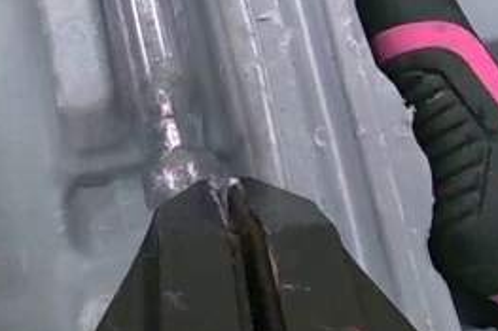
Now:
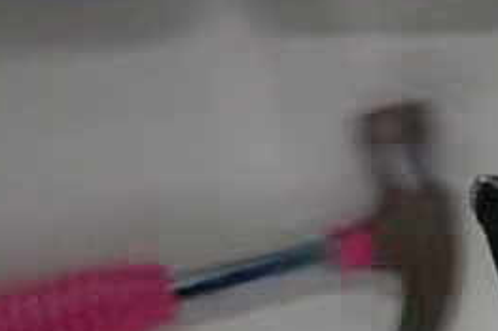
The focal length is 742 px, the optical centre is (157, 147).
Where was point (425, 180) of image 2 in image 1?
out of view
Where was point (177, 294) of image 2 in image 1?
out of view
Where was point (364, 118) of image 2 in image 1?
out of view
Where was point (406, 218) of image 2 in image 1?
out of view
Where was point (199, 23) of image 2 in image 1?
out of view
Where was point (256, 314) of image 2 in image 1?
out of view
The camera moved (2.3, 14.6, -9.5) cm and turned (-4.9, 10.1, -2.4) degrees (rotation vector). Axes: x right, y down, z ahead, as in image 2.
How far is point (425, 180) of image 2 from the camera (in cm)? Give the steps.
Same point in image 1: out of view, so can't triangulate
Depth ≈ 20.4 cm
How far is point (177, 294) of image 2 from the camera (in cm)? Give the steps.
Same point in image 1: out of view, so can't triangulate
Depth ≈ 19.3 cm
